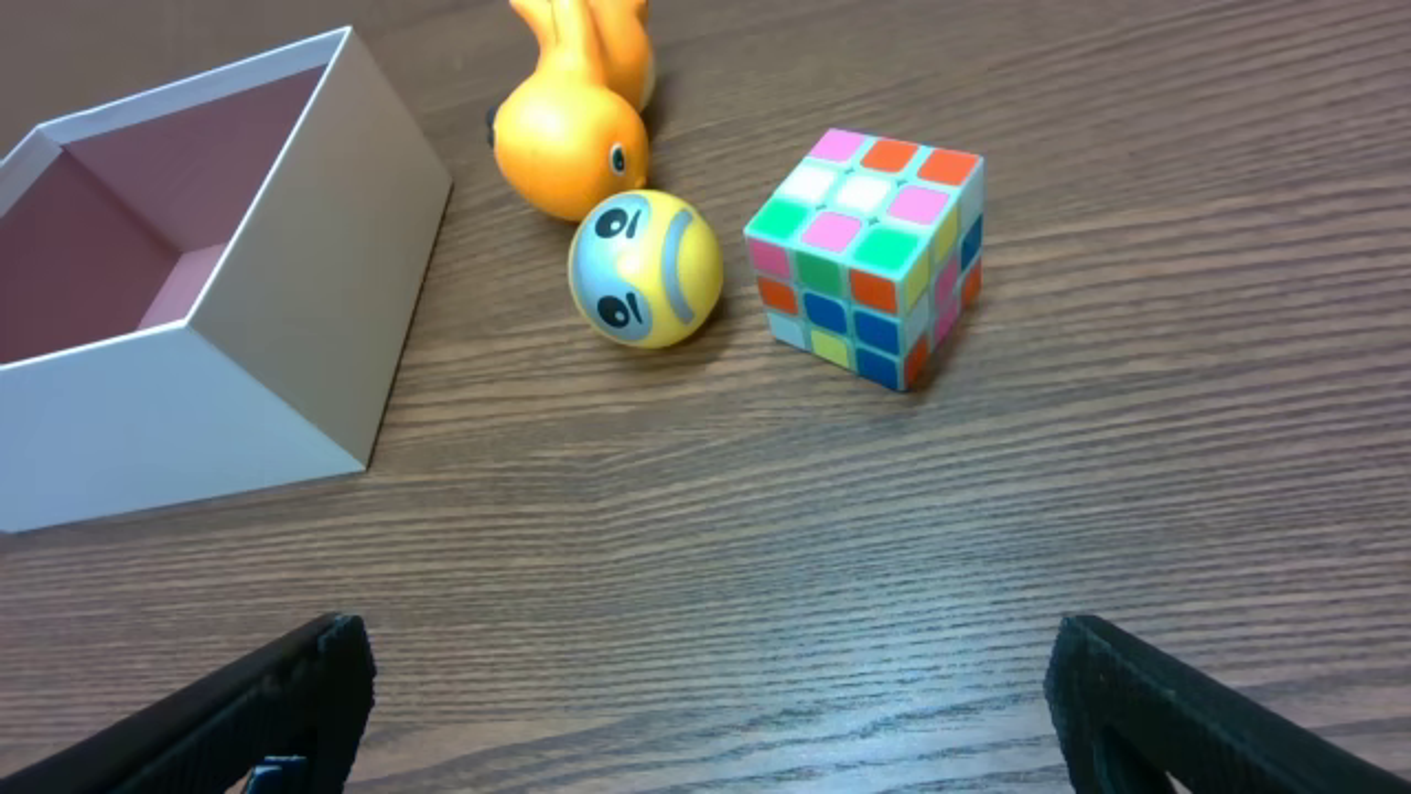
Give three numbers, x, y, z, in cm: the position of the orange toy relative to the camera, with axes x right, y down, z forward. [-5.7, -11.4, 30.2]
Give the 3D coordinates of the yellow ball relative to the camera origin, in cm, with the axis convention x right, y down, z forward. [-1.8, -4.7, 24.2]
